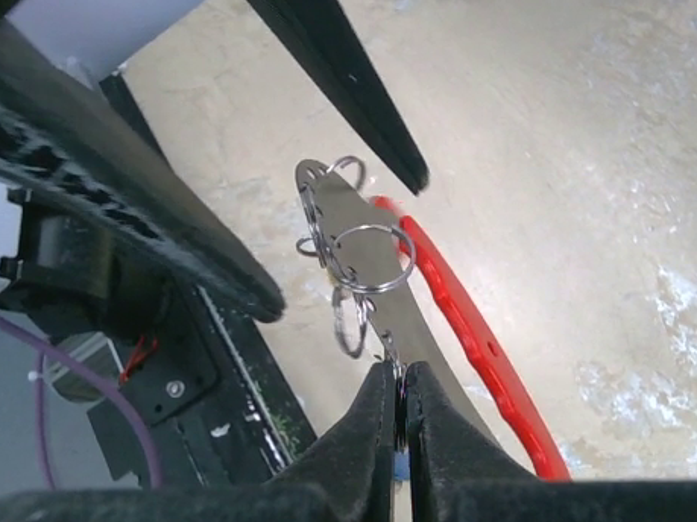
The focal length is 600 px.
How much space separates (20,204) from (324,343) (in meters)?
0.219

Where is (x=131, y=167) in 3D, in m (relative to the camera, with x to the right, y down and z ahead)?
(-0.030, -0.013, 0.088)

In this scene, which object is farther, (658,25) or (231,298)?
(658,25)

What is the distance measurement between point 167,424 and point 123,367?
0.064 metres

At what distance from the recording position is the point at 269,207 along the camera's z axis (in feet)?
1.714

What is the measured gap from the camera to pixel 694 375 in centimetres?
36.1

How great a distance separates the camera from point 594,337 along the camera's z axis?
1.286 ft

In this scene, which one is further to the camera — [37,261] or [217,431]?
[217,431]

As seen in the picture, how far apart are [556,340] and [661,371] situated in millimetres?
71

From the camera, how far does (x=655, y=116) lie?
1.415 feet

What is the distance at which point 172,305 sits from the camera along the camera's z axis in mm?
505

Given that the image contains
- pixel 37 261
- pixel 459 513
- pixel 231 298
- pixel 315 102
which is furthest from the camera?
pixel 315 102

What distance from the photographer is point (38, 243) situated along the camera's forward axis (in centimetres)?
38.7

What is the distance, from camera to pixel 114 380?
0.502 metres

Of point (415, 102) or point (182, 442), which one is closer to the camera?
point (182, 442)

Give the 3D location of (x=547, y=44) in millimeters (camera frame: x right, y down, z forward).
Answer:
(162, -176, 483)

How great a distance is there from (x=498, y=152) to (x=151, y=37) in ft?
1.332

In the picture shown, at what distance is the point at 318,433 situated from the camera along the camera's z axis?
0.439 meters

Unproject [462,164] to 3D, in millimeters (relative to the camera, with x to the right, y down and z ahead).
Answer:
(91, -76, 473)

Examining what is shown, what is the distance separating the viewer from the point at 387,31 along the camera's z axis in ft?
1.781

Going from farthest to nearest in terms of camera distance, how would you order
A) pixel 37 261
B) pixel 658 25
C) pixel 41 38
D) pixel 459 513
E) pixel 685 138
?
pixel 41 38 → pixel 658 25 → pixel 685 138 → pixel 37 261 → pixel 459 513

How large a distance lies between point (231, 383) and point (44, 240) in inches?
6.58

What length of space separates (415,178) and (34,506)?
89 mm
